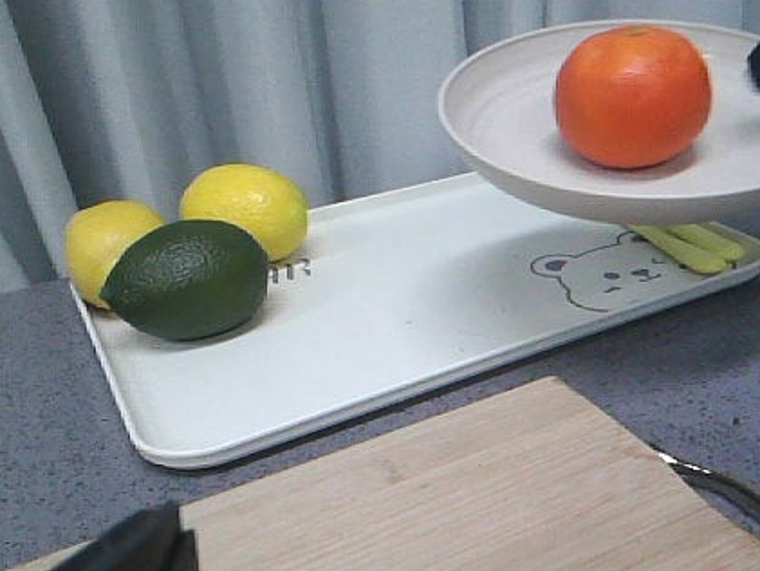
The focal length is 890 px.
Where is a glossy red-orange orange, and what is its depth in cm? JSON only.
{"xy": [632, 85], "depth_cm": 38.5}
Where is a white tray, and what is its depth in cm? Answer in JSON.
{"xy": [425, 286], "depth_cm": 54.3}
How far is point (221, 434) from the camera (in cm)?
41.1
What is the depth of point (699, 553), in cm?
31.0
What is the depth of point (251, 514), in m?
0.342
